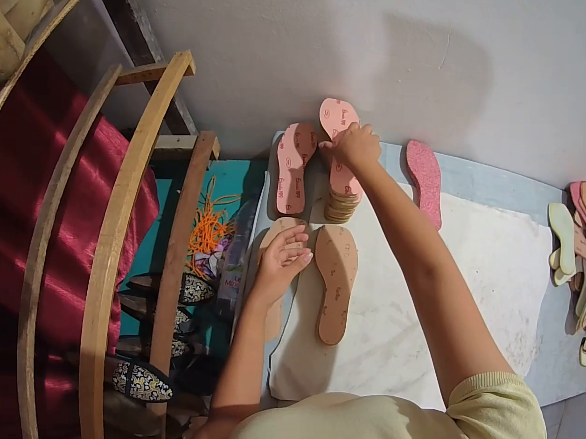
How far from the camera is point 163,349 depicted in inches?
18.90

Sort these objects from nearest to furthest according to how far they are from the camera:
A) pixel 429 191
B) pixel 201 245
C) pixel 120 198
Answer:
pixel 120 198 < pixel 429 191 < pixel 201 245

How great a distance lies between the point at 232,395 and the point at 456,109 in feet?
2.335

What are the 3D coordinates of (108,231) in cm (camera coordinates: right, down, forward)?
(-23.0, 1.2, 30.6)

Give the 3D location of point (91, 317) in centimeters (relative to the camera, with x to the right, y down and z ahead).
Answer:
(-23.9, 11.3, 26.4)

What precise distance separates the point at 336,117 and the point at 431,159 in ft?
0.919

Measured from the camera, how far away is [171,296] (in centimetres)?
51.3

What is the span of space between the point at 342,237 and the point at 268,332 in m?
0.236

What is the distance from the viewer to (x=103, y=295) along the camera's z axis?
0.910 ft

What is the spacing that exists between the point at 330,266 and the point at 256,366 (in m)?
0.244

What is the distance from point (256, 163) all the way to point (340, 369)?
59.1cm

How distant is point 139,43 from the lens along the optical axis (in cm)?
41.2

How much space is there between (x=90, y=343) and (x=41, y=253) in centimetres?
18.6

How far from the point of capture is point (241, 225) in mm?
721

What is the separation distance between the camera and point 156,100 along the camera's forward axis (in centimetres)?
38.6

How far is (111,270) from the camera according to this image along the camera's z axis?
11.55 inches

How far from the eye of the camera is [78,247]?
51.6cm

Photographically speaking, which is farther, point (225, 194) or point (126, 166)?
point (225, 194)

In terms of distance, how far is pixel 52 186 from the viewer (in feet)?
1.134

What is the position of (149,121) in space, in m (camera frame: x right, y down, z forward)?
(-0.211, -0.147, 0.370)

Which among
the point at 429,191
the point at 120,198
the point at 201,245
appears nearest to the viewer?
the point at 120,198

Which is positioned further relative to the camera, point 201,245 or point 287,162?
point 201,245
